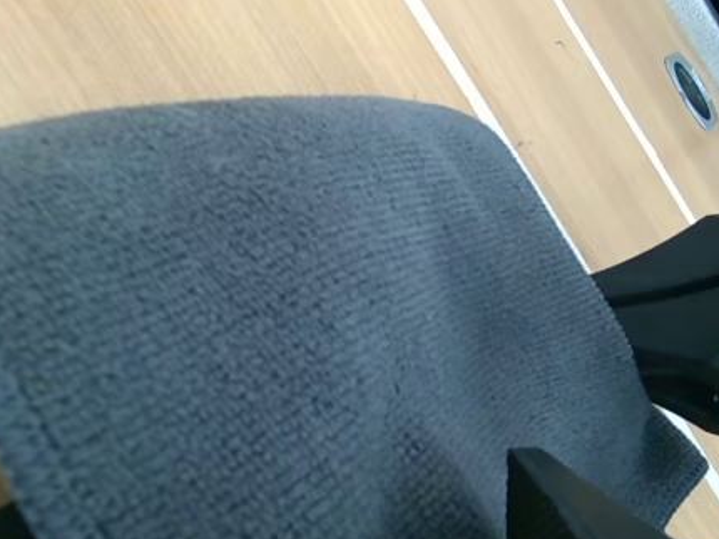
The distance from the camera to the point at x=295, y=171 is 127 millimetres.
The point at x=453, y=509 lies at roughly 119 millimetres from the camera.
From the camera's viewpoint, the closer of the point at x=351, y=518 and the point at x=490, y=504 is the point at x=351, y=518.
